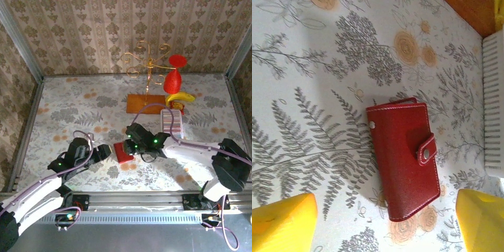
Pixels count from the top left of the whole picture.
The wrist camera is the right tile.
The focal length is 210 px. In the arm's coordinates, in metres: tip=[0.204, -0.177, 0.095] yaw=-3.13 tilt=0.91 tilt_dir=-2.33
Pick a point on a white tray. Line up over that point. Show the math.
White tray: pixel (496, 105)
Where the gripper would land: (314, 184)
Offset right in the picture ~ 0.288 m
Offset up in the picture ~ 0.100 m
Picture right, in the arm's axes = (cos(yaw), sin(yaw)) = (cos(-3.13), sin(-3.13)) = (-1.000, -0.012)
Picture up, in the arm's axes = (-sin(yaw), cos(yaw)) = (0.012, -1.000)
Move = offset right * picture right + offset up * picture up = 0.288 * (-1.000, -0.012) + 0.100 * (0.012, -1.000) = (-0.287, -0.103) m
New position = tip + move = (0.204, -0.177) + (-0.287, -0.103) = (-0.083, -0.280) m
Distance to move = sqrt((-0.287)**2 + (-0.103)**2) = 0.305 m
Lined up to begin with (within 0.02 m)? 0.305 >= 0.02, so no
